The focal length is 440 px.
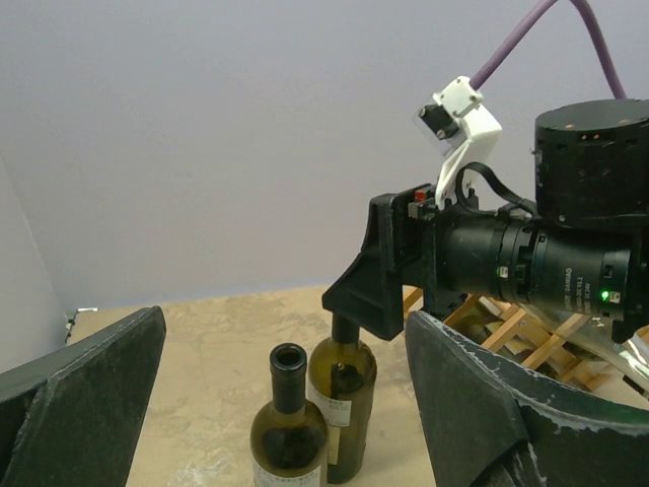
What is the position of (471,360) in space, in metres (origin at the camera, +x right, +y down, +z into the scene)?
(0.032, 0.026, 0.097)

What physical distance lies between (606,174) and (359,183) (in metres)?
0.572

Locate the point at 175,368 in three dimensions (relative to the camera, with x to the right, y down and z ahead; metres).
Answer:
(-0.238, 0.200, 0.687)

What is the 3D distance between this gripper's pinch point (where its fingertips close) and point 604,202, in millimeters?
176

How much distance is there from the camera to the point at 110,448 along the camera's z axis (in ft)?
0.340

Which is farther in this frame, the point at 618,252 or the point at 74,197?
the point at 74,197

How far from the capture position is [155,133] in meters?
0.659

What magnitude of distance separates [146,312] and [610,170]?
21.6 centimetres

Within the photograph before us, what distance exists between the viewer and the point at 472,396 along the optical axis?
0.091 meters

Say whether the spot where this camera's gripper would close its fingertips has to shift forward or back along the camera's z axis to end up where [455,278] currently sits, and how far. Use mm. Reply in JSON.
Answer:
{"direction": "forward", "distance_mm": 149}

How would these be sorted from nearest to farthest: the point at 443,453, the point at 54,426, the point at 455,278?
the point at 54,426 < the point at 443,453 < the point at 455,278

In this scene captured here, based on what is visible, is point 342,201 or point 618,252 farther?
point 342,201

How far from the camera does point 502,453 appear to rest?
0.078 m

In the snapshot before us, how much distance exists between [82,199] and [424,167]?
58.1cm

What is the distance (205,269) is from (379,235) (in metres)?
0.575

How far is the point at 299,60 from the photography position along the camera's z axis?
645 millimetres

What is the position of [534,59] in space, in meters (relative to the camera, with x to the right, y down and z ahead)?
(0.341, -0.299, 0.721)

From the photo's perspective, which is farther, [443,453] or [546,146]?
[546,146]

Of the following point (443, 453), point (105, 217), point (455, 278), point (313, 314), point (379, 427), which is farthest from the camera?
point (313, 314)

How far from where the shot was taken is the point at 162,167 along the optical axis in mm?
690

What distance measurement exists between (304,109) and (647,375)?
54.5cm

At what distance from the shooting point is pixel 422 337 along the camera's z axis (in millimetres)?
127

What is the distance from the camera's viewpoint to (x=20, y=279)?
65.3cm

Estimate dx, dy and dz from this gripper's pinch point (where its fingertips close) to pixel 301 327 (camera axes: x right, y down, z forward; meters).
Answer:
(-0.027, 0.123, 0.626)

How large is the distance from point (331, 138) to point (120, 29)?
1.121ft

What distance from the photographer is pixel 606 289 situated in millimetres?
237

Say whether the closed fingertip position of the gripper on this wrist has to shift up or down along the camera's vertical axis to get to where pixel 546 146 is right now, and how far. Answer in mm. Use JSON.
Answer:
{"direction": "up", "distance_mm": 74}
